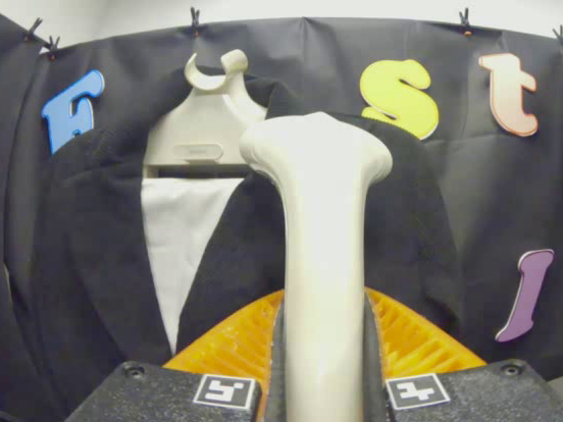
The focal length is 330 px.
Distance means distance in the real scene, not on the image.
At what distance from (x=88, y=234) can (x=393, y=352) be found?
0.798 ft

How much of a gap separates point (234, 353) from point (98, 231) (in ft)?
0.641

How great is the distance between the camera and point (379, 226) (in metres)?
0.236

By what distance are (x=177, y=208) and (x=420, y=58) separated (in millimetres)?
799

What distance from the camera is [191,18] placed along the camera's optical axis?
2.927 feet

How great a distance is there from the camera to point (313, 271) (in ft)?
0.400

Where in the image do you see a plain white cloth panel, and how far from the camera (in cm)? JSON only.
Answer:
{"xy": [177, 236], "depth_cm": 24.2}

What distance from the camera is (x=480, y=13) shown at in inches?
28.64

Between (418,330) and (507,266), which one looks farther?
(507,266)

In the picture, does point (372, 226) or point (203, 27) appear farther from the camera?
point (203, 27)

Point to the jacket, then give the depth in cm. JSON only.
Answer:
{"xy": [96, 267], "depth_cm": 23.3}

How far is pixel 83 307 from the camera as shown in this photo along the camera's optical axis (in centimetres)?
22.7

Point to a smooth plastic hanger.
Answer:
(203, 129)

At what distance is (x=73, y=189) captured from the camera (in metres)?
0.248

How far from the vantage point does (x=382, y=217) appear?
0.238 m

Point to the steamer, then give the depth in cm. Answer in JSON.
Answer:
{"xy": [320, 277], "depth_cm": 12.0}

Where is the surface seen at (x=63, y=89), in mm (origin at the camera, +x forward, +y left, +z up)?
(814, 728, 398)

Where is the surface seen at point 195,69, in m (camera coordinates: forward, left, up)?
(0.299, 0.093, 0.160)

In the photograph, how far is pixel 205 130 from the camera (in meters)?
0.276

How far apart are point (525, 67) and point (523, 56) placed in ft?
0.168

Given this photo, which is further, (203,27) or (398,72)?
(203,27)
